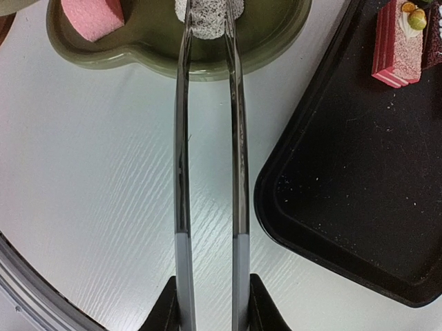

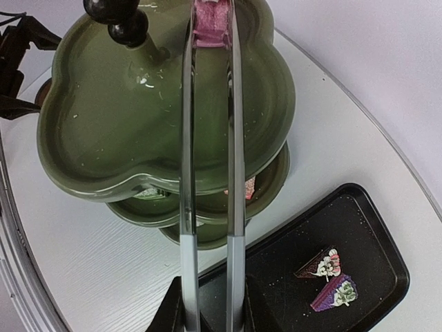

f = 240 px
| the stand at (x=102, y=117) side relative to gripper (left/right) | left |
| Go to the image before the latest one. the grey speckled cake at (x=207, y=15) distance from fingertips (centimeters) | 15.4 |
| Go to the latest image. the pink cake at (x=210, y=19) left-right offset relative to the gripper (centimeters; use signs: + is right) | -0.1 |
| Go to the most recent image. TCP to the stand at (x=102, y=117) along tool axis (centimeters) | 9.1 |
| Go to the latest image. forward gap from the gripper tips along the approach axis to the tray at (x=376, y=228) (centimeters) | 18.5 |
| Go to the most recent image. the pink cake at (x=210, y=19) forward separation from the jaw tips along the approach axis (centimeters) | 5.8 |
